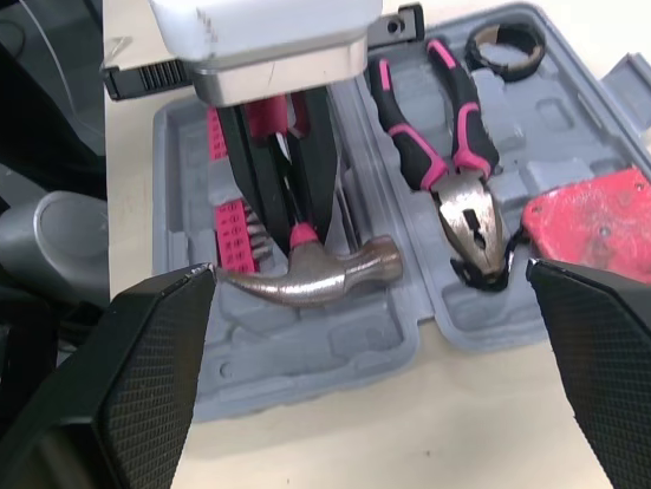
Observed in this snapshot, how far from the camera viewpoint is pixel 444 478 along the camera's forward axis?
184 millimetres

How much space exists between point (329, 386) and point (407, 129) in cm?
14.0

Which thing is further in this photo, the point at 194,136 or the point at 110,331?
the point at 194,136

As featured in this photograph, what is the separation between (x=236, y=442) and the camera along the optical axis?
0.667ft

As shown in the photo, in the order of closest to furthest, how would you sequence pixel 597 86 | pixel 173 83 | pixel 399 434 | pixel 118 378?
pixel 118 378 < pixel 173 83 < pixel 399 434 < pixel 597 86

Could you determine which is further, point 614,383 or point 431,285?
point 431,285

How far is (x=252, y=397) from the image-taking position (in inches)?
7.76

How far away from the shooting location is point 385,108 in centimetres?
26.0

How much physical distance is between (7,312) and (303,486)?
8.81 inches

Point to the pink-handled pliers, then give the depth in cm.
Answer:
(455, 184), 22.9 cm

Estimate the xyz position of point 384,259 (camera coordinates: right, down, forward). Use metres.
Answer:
(0.024, 0.006, 0.189)

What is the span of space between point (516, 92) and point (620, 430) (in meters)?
0.23

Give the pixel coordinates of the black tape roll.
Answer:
(505,45)

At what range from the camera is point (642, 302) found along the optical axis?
0.07 m

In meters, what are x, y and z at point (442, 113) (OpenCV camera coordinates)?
(0.066, -0.073, 0.258)

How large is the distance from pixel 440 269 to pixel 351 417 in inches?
2.99

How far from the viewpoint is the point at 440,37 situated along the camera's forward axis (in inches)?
11.07

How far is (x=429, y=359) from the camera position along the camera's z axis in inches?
8.03

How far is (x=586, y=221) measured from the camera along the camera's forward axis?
0.20 m

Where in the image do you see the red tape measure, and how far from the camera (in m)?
(603, 214), 0.202 m
